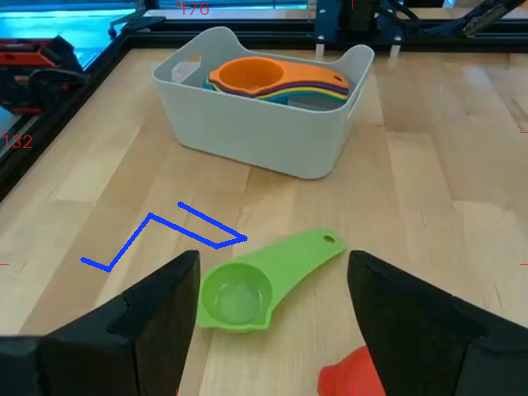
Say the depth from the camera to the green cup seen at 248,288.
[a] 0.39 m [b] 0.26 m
b
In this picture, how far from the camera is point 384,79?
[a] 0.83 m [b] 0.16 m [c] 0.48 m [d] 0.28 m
c
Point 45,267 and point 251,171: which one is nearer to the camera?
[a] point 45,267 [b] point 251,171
a
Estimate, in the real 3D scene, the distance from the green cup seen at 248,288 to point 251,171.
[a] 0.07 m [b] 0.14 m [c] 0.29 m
b
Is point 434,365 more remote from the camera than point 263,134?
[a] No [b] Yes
a
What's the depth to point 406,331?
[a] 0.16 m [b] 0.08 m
b
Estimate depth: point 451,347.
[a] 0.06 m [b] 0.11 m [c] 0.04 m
a
